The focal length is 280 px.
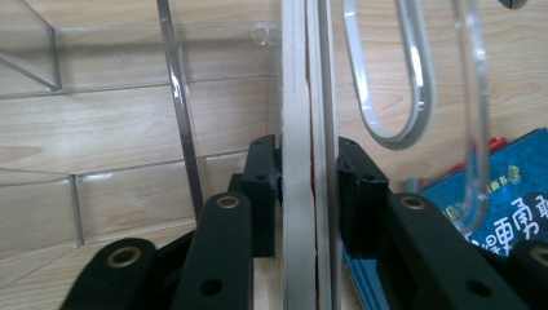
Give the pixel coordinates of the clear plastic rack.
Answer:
(414,84)

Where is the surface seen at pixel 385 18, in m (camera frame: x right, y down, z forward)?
(0.099, -0.121, 0.248)

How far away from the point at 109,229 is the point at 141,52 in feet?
0.409

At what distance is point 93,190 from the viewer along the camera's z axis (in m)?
0.187

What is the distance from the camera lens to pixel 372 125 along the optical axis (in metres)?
0.123

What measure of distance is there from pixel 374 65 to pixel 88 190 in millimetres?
240

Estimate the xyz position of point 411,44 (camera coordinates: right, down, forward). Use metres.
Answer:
(0.046, -0.037, 0.094)

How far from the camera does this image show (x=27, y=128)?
0.591 feet

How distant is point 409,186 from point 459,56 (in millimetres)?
135

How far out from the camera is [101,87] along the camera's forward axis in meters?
0.192

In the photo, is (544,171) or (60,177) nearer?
(60,177)

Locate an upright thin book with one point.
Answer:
(297, 129)

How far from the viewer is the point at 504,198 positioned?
0.746ft

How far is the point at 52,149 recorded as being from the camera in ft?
0.600

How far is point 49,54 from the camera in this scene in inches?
7.30

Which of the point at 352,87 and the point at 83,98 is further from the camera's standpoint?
the point at 352,87

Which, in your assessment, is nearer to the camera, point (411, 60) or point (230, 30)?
point (411, 60)

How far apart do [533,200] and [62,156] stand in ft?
1.190

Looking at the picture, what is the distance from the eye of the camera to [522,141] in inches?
9.28
